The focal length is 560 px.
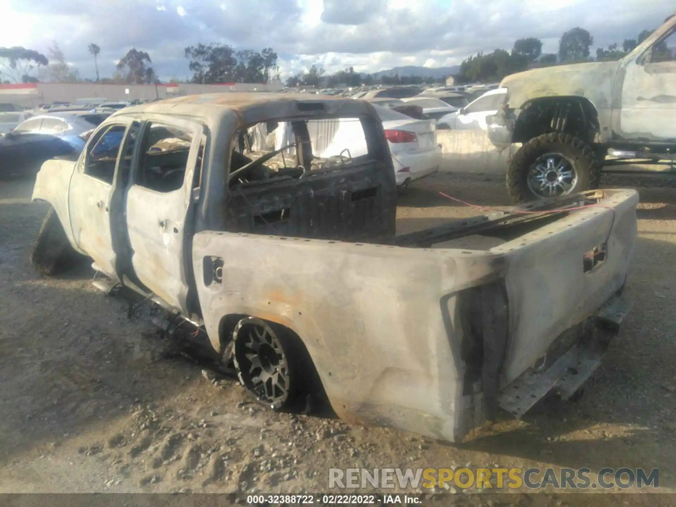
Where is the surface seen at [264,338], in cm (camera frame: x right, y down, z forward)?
(-40, 46, 308)

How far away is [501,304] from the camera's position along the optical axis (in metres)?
2.28

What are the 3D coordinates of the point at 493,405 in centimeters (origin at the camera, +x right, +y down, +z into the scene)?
(66, 64, 239)

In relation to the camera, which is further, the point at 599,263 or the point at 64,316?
the point at 64,316

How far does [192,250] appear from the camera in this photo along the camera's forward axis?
326 centimetres

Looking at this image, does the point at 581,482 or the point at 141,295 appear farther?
the point at 141,295

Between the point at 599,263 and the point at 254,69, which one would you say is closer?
the point at 599,263

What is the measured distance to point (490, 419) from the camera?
2422 mm

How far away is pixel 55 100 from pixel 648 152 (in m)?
48.4

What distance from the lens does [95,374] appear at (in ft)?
12.6

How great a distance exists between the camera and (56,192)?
17.5 feet

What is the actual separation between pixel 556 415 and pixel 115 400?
263cm

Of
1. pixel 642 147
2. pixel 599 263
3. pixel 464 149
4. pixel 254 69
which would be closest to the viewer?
pixel 599 263

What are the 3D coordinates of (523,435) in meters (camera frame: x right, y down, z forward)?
(0.98, 0.97, 3.00)

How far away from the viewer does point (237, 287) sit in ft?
9.82

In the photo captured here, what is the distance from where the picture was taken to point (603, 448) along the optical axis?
2.88m

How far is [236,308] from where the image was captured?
9.98ft

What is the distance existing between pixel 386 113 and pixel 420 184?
6.46ft

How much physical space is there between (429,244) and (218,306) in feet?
5.00

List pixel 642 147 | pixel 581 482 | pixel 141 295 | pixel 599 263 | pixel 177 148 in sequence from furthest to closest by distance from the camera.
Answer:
pixel 642 147 → pixel 177 148 → pixel 141 295 → pixel 599 263 → pixel 581 482

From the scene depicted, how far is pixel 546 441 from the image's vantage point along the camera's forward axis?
2.95 m

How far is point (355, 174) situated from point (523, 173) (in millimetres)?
4044

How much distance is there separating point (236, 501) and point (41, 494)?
0.98 m
